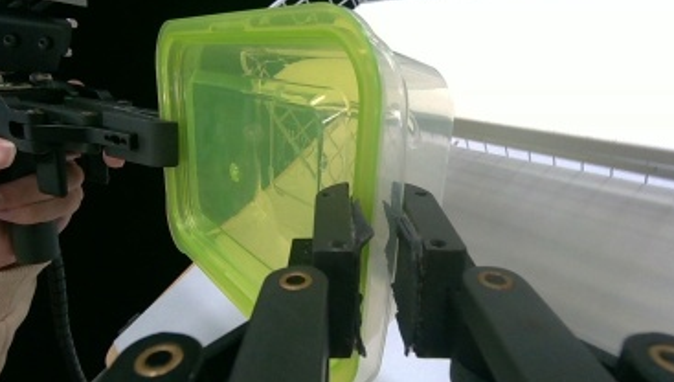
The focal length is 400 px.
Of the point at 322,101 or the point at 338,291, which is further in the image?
the point at 322,101

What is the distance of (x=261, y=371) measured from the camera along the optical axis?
4.8 centimetres

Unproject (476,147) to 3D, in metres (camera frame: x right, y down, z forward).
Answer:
(0.164, -0.051, 0.470)

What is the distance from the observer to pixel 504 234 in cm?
37.3

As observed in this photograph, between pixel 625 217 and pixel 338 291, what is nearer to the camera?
pixel 338 291

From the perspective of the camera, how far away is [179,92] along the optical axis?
219 mm

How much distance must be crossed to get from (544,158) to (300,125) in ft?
1.092

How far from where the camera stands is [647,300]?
283 millimetres

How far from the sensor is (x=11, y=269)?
0.923ft

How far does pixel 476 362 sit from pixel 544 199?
363 mm

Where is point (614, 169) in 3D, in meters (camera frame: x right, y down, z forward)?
(0.257, -0.020, 0.367)

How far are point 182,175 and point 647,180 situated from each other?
379mm

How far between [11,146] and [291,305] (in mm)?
224

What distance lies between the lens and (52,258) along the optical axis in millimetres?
272

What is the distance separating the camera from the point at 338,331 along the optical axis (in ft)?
0.247

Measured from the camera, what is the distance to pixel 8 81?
228mm

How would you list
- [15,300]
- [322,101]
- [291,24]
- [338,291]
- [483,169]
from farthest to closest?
[483,169] > [15,300] > [322,101] > [291,24] > [338,291]

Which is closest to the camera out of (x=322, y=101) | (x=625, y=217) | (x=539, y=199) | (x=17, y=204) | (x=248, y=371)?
(x=248, y=371)

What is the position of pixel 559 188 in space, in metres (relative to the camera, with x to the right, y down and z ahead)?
(0.213, -0.003, 0.380)

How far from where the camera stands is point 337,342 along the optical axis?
0.076m

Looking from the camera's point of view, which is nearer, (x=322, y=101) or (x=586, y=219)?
(x=322, y=101)

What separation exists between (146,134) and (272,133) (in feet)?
0.277

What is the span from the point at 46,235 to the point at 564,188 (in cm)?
42.5
